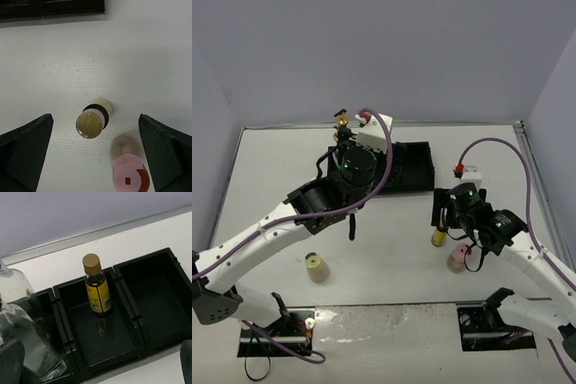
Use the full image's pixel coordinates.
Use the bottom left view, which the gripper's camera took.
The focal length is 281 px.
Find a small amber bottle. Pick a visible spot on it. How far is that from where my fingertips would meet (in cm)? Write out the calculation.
Where the fingertips would meet: pixel (102, 344), depth ≈ 14.9 cm
Small amber bottle: pixel (94, 286), depth ≈ 49.0 cm
Ahead = object depth − fingertip depth = 49.0 − 14.9 = 34.1 cm
Right of the fingertips ≈ -2.6 cm
Down from the fingertips ≈ -6.1 cm
Straight-line distance = √(ahead² + right² + down²) = √(34.1² + (-2.6)² + (-6.1)²) = 34.7 cm
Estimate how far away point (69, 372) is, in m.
0.482
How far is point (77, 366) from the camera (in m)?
0.471
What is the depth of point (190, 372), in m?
0.132
